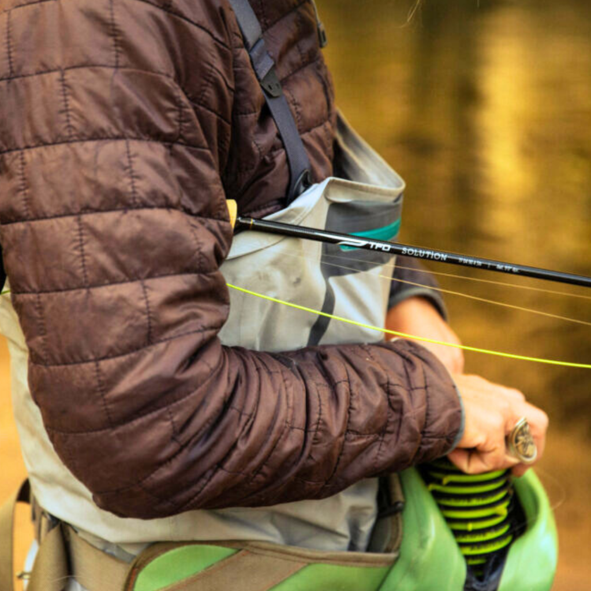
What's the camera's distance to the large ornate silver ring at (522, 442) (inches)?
34.8 inches

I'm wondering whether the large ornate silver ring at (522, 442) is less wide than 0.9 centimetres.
No

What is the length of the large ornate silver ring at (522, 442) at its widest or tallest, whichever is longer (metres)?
0.032 metres

